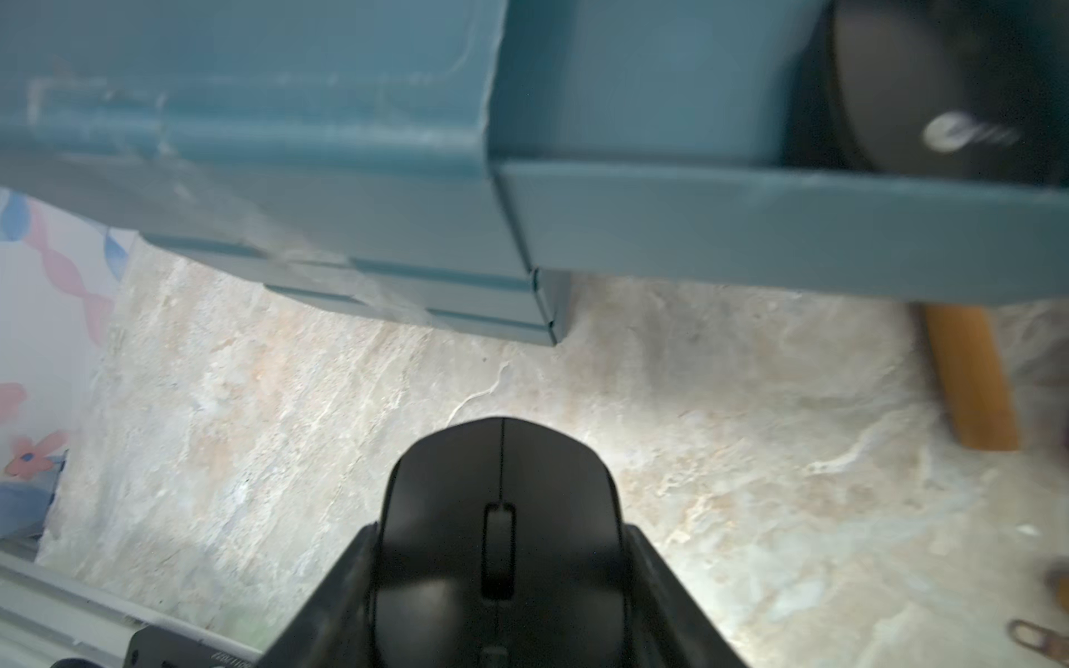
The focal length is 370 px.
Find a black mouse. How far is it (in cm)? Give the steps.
Pixel: (499, 585)
Edge pixels: (379, 542), (623, 542)
Size in the image = 623 - 379 = 244 px
Physical size ≈ 5.1 cm
Depth = focal length · physical size / size in the image = 370 · 5.1 / 244 = 7.7 cm
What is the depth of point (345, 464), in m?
0.30
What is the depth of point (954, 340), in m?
0.22
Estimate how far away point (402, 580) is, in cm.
7.4
